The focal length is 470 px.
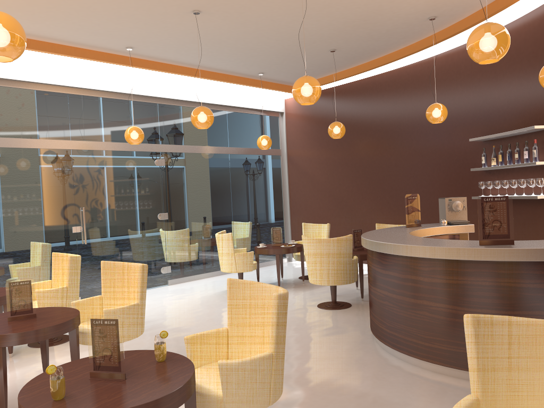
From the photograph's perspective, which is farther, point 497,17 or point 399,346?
point 497,17

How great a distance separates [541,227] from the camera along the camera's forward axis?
614 centimetres

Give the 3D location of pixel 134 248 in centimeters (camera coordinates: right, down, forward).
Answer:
(-244, 79, 835)

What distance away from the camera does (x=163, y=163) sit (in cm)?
880

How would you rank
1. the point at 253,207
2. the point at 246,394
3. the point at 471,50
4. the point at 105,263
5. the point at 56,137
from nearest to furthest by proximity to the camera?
1. the point at 246,394
2. the point at 471,50
3. the point at 105,263
4. the point at 56,137
5. the point at 253,207

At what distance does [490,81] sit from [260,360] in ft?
19.7

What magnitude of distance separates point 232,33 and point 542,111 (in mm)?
4339

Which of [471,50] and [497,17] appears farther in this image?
[497,17]

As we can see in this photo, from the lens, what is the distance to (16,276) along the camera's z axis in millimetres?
7018

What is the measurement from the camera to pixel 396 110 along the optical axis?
874 cm

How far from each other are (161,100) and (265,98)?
105 inches

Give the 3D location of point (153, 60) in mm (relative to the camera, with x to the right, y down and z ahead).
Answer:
(-2022, -2458, 8058)

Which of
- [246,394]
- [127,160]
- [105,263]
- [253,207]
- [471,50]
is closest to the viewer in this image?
[246,394]

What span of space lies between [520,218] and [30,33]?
23.8 feet

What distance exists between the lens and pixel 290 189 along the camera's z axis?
1099 centimetres

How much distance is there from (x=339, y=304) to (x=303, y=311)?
536mm

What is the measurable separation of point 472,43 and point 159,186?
6416 millimetres

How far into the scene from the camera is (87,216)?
7.78 m

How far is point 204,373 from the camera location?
10.0 feet

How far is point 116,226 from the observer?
26.7ft

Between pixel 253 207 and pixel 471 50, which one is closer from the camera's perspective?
pixel 471 50

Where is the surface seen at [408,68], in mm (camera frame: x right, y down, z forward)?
(2448, -2438, 8463)

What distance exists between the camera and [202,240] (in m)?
9.38
